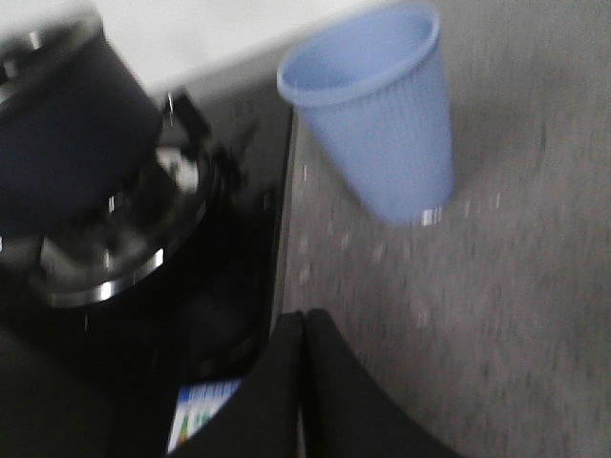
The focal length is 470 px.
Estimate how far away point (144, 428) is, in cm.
24.6
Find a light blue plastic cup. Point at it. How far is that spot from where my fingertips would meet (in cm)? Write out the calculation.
Where the fingertips would meet: at (312, 346), depth ≈ 11.7 cm
Light blue plastic cup: at (378, 114), depth ≈ 20.7 cm
Ahead = object depth - fingertip depth = 20.7 - 11.7 = 9.0 cm
Right of the fingertips ≈ 3.0 cm
Down from the fingertips ≈ -7.8 cm
Distance = √(ahead² + right² + down²) = √(9.0² + 3.0² + (-7.8)²) = 12.3 cm
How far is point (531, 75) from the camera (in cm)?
31.7
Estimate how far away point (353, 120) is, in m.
0.210
